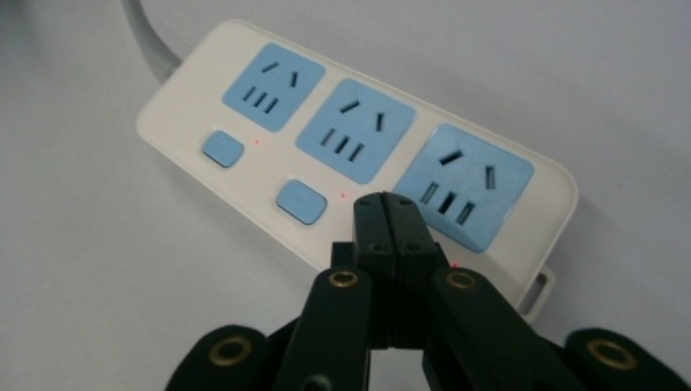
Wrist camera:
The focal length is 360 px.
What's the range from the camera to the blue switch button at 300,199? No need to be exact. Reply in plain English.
Judging by eye, the blue switch button at 300,199 is 12 centimetres from the camera.
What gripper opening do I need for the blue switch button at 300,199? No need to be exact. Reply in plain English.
From the image, the width of the blue switch button at 300,199 is estimated at 1 centimetre.
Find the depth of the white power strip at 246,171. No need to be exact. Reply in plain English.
Along the camera's viewing axis, the white power strip at 246,171 is 13 centimetres out.
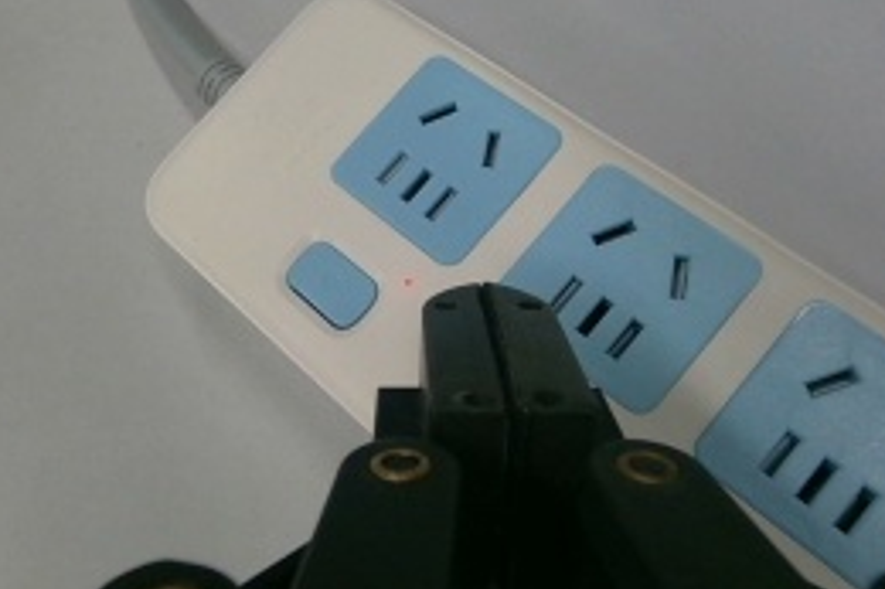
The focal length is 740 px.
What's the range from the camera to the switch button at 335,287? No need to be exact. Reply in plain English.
Judging by eye, the switch button at 335,287 is 14 centimetres from the camera.
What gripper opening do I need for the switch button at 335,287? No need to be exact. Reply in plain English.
From the image, the width of the switch button at 335,287 is estimated at 1 centimetre.
